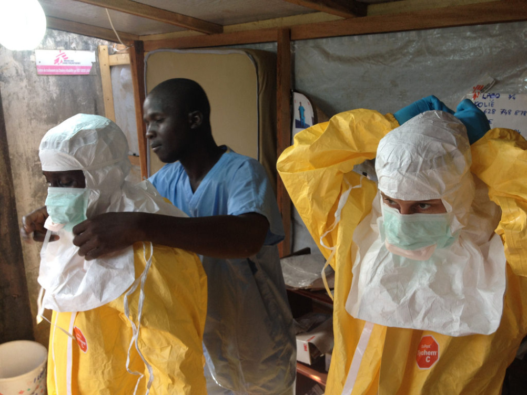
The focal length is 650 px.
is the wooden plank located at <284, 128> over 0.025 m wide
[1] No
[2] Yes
[2]

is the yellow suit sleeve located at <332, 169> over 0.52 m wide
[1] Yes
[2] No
[2]

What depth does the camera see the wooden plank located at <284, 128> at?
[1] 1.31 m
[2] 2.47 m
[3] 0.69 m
[2]

